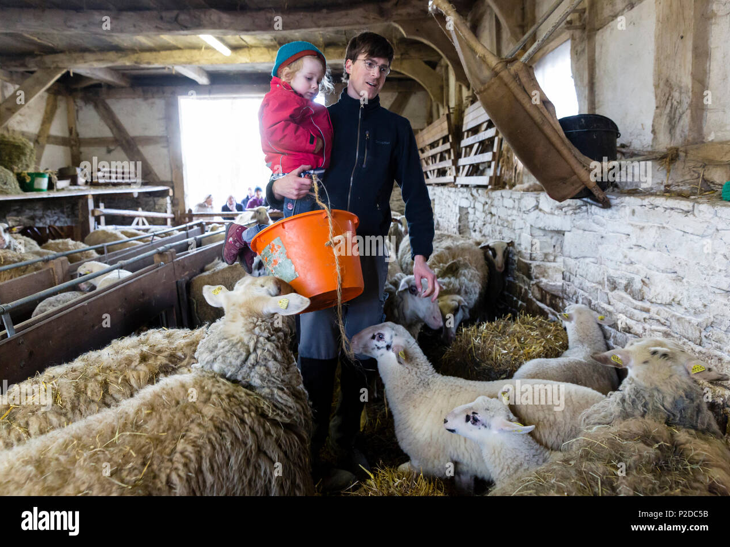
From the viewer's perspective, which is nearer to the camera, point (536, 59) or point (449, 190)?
point (536, 59)

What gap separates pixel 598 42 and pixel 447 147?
506cm

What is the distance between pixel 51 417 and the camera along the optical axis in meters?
1.77

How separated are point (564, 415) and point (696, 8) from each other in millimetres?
2613

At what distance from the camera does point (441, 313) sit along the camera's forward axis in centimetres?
398

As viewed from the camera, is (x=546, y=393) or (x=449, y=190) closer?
(x=546, y=393)

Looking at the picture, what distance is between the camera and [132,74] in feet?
44.2

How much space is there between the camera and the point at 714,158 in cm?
267

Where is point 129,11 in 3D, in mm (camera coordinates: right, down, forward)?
(-3928, -4374, 7307)

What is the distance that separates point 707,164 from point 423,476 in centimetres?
255

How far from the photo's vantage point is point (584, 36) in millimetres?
4071

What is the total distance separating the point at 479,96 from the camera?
3.20 metres

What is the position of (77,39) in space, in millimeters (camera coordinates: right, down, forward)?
(-6306, -5137, 9606)

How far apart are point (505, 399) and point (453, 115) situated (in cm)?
768

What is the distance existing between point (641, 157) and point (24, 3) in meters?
9.42

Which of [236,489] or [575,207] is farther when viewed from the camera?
[575,207]

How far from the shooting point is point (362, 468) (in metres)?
2.47

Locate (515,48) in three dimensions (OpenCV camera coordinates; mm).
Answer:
(1103, -1655, 3223)

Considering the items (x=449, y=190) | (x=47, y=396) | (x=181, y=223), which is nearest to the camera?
(x=47, y=396)

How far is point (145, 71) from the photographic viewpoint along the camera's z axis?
42.6ft

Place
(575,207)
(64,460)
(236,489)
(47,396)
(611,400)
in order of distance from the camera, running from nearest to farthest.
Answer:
(64,460) < (236,489) < (47,396) < (611,400) < (575,207)

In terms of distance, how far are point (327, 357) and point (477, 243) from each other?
12.7ft

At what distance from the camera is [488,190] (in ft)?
20.8
